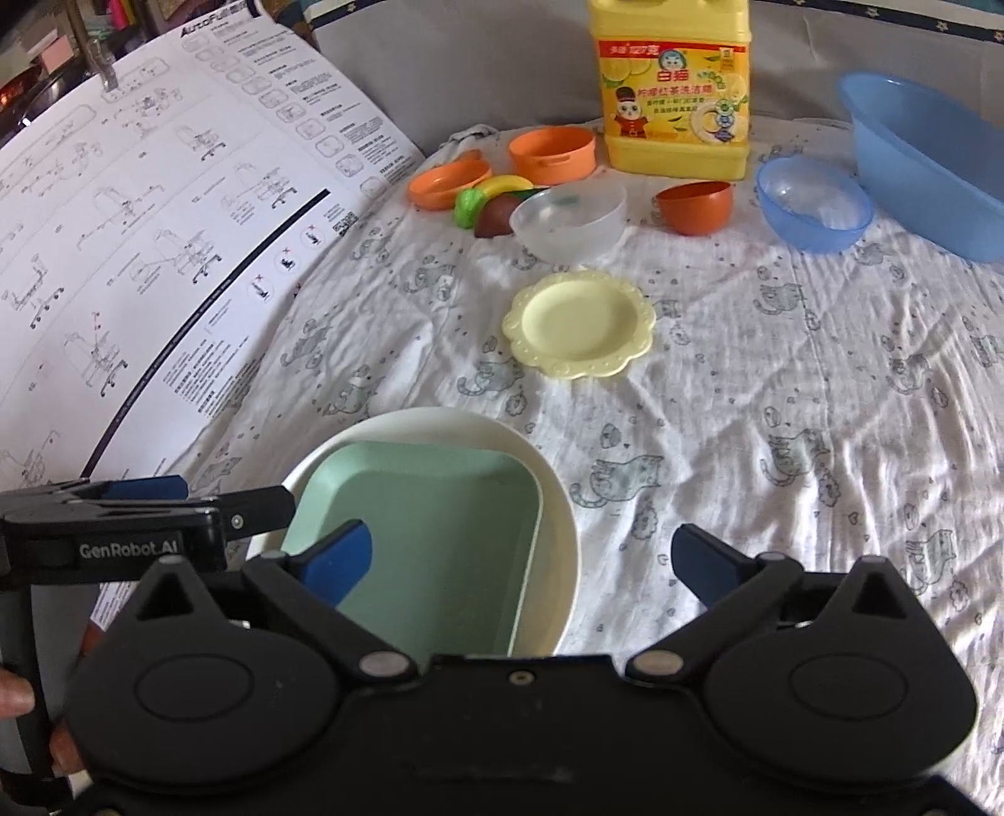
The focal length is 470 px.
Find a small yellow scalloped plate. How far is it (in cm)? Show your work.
Location: (581, 324)
Edges: (501, 329), (656, 319)
Apparent size = sqrt((656 - 501)**2 + (329 - 319)**2) = 155 px
True size ~ 10.2 cm
Depth = focal length * true size / apparent size = 470 * 10.2 / 155 = 30.9 cm
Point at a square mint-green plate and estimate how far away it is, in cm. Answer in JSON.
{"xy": [433, 540], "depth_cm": 23.0}
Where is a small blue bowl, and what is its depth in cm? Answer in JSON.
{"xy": [813, 201], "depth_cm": 34.3}
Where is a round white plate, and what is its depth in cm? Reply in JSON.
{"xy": [559, 503], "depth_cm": 21.5}
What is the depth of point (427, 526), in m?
0.236
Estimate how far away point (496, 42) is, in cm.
47.8
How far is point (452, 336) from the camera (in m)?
0.333
